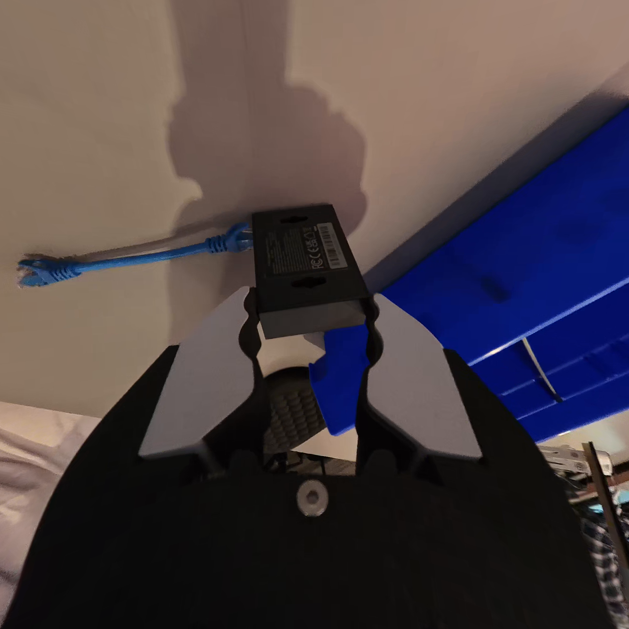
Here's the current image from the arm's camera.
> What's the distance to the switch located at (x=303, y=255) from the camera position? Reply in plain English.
Maybe 139 mm.
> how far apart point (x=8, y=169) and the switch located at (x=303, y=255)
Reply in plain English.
160 mm
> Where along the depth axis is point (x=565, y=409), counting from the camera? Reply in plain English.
Its depth is about 257 mm.
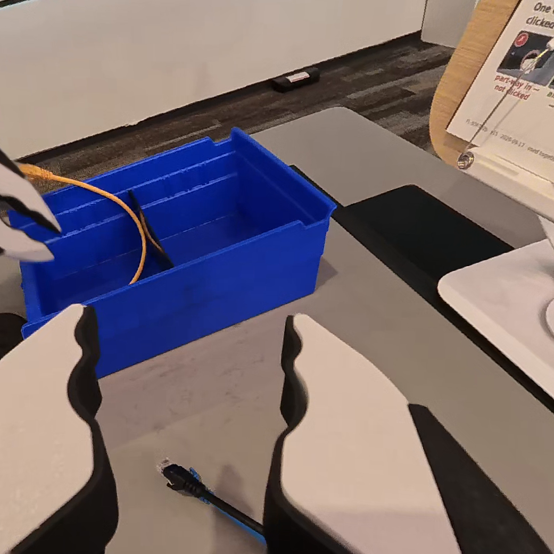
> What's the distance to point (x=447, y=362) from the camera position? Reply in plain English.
Maybe 391 mm.
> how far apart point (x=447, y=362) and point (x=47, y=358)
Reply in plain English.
362 mm
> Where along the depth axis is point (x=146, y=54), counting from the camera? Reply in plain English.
Its depth is about 2664 mm.
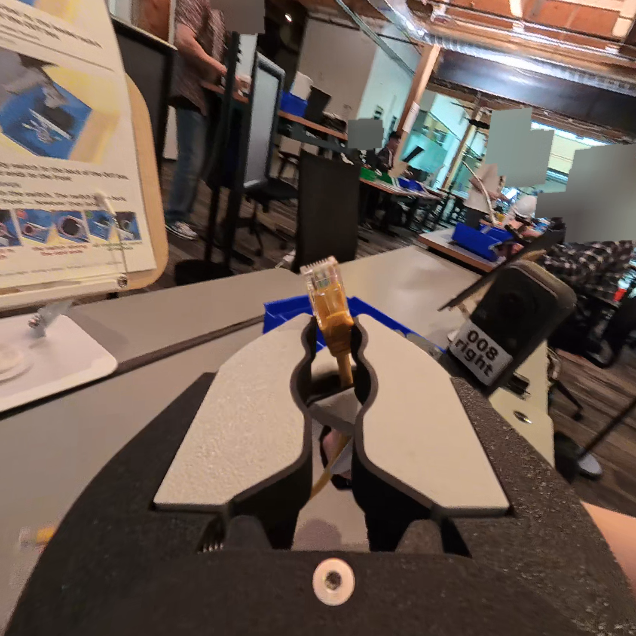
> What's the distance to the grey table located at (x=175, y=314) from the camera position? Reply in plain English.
Maybe 627 mm.
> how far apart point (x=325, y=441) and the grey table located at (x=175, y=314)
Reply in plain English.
477 mm
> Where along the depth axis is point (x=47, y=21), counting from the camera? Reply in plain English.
Its depth is about 345 mm.
